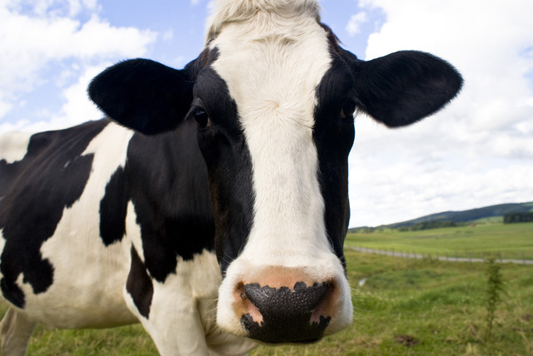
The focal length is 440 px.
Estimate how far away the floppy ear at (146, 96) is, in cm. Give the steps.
Opposite edges: (88, 93), (192, 93)
Actual size: about 17.9 cm
Size in pixels = 192 - 88 = 104 px
Distance from the camera = focal length * actual size / size in pixels = 440 * 17.9 / 104 = 75.7 cm
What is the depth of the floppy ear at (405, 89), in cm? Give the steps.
Opposite edges: (353, 89), (461, 88)
Actual size: about 18.6 cm
Size in pixels = sqrt((461 - 353)^2 + (89 - 88)^2) = 108 px
Distance from the camera = focal length * actual size / size in pixels = 440 * 18.6 / 108 = 75.8 cm
